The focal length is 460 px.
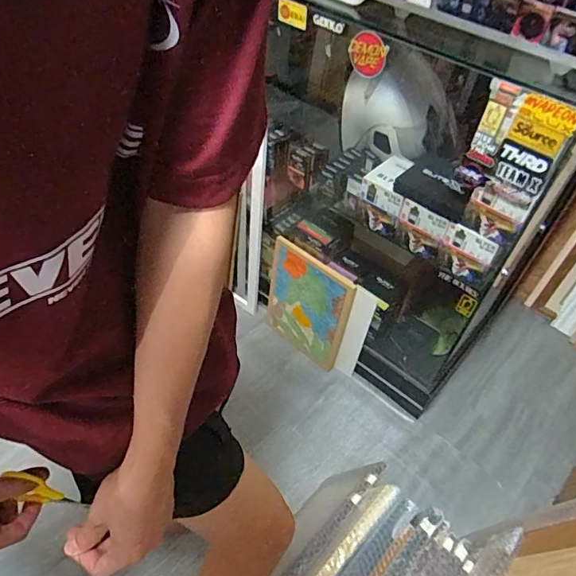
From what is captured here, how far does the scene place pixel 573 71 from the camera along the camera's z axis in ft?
2.247

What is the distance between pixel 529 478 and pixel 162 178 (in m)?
1.327

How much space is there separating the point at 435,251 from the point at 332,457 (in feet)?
2.116

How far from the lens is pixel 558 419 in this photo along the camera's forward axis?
142.6 cm

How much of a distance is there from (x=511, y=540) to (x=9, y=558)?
1.072 metres

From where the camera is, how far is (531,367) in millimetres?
1558

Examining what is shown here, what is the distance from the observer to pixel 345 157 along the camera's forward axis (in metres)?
1.156

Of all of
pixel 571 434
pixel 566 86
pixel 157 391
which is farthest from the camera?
pixel 571 434

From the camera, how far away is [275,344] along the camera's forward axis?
1495 millimetres

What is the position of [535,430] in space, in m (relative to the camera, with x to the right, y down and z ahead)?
(0.770, 0.448, 1.390)

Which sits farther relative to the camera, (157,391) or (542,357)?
(542,357)

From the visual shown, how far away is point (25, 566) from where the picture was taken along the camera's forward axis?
3.369 feet

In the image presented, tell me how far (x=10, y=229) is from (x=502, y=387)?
5.062 feet

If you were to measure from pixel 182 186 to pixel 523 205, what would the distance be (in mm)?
691

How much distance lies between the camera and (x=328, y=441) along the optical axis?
50.30 inches

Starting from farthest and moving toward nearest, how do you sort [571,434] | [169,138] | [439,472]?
[571,434]
[439,472]
[169,138]

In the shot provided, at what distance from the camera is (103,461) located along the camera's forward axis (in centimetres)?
43.5

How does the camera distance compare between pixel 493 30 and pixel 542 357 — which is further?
pixel 542 357

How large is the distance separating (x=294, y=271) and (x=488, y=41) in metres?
0.737

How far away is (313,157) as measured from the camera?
3.696 ft

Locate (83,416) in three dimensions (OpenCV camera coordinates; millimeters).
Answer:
(-177, 112, 393)

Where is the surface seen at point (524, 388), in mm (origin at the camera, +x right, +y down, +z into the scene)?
(797, 342, 1509)

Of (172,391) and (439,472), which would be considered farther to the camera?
(439,472)
